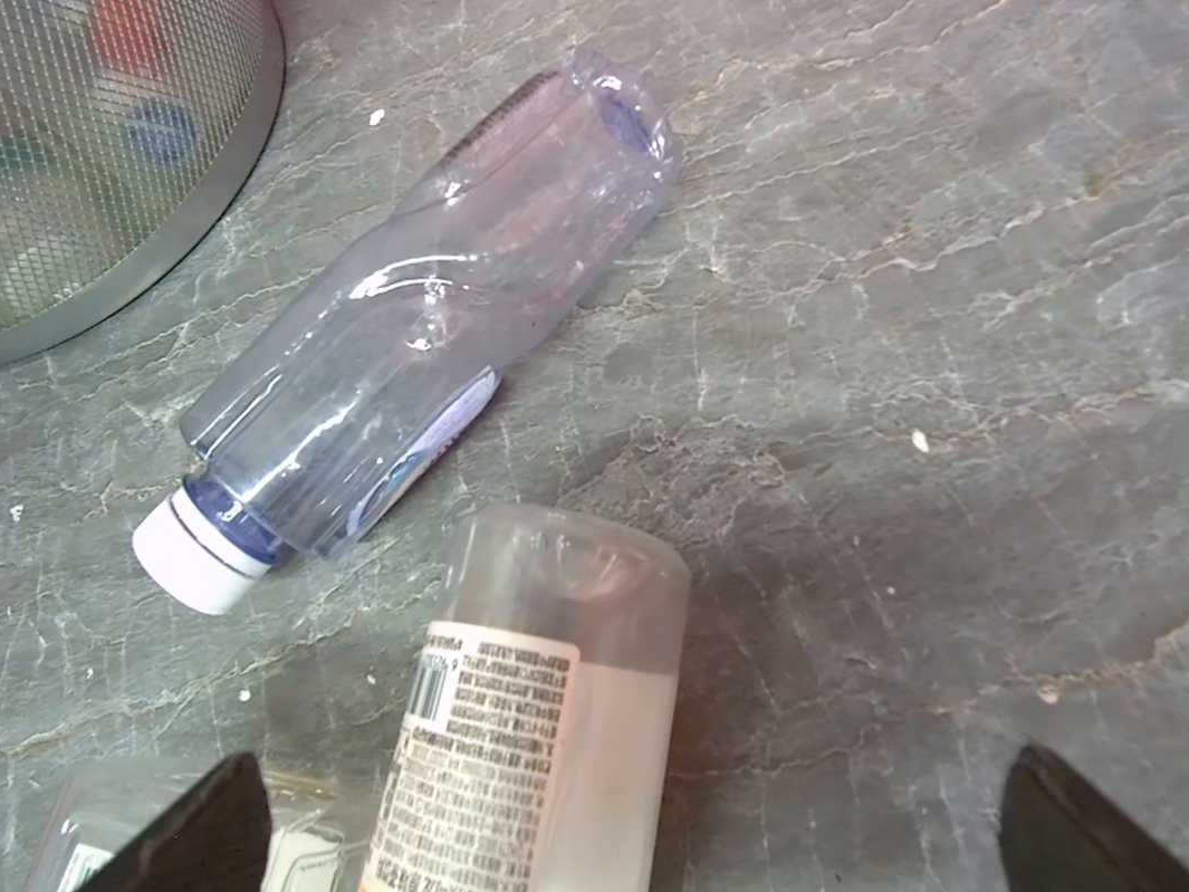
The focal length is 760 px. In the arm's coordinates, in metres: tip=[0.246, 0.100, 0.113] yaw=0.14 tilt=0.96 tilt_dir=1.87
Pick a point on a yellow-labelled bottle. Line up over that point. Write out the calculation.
Yellow-labelled bottle: at (494, 817)
Going straight down, the gripper lands at: (711, 785)
Gap right in the image ≈ -0.034 m
Gap up in the image ≈ -0.004 m
Image right, in the arm's axes = (cos(yaw), sin(yaw)) = (cos(0.14), sin(0.14)) = (0.990, 0.140)
Image up, in the arm's axes = (-sin(yaw), cos(yaw)) = (-0.140, 0.990)
Move = gap right · image right + gap up · image up = -0.034 · (0.990, 0.140) + (-0.004) · (-0.140, 0.990) = (-0.033, -0.009) m
Goal = tip + move = (0.246, 0.100) + (-0.033, -0.009) = (0.213, 0.091) m
Distance to move = √((-0.033)² + (-0.009)²) = 0.034 m
Lined up already (within 0.02 m)? 0.034 ≥ 0.02, so no
